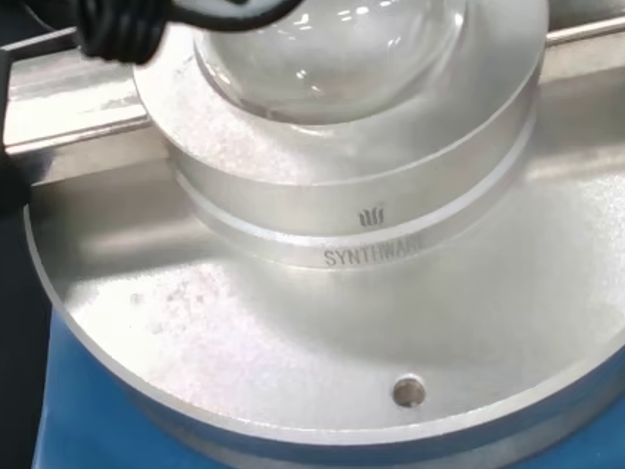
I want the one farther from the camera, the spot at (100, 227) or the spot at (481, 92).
the spot at (100, 227)
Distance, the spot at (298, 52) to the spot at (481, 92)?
3.3 cm
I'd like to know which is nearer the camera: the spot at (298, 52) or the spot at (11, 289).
the spot at (298, 52)
